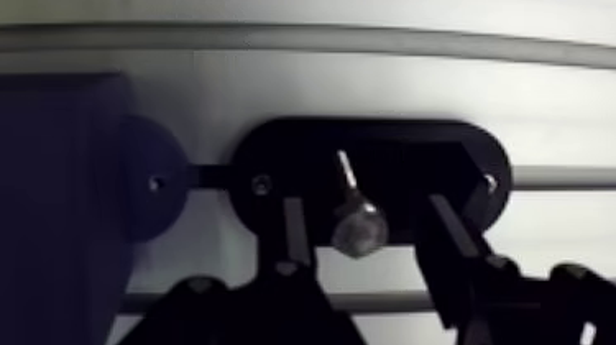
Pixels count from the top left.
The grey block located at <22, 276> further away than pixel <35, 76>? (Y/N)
N.

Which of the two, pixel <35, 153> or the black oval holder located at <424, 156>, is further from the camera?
black oval holder located at <424, 156>

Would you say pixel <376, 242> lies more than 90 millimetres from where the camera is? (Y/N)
Y.

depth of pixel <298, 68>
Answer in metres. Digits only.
0.220

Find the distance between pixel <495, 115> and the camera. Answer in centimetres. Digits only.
23.2

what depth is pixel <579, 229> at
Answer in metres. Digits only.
0.248

